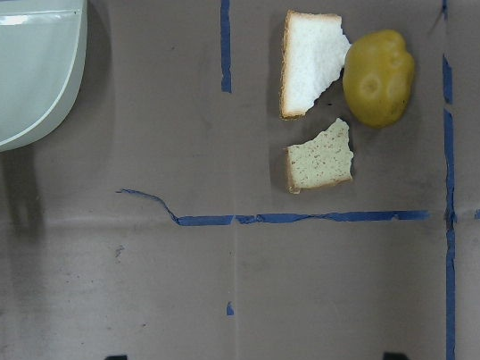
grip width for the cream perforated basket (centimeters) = Not found.
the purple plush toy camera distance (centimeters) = No purple plush toy in this image.
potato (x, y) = (378,79)
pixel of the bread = (311,63)
